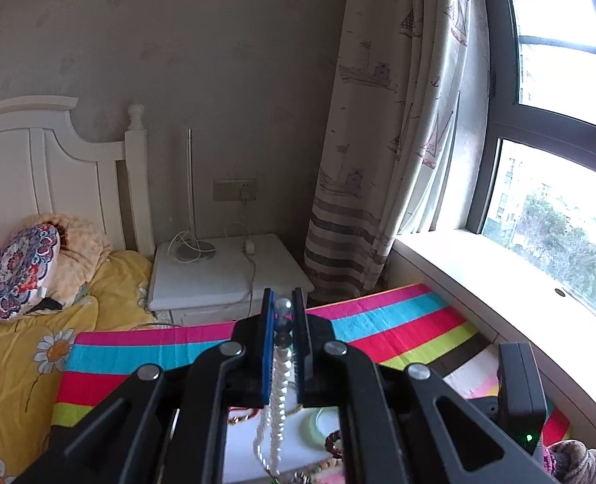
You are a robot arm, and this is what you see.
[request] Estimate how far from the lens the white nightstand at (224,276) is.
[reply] Approximately 33.8 inches.
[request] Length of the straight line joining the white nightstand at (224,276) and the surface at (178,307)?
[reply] About 7.7 inches, straight-line.
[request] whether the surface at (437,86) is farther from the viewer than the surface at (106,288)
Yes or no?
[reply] No
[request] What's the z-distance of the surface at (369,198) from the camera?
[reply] About 33.4 inches.
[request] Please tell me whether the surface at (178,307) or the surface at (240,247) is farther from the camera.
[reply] My answer is the surface at (240,247).
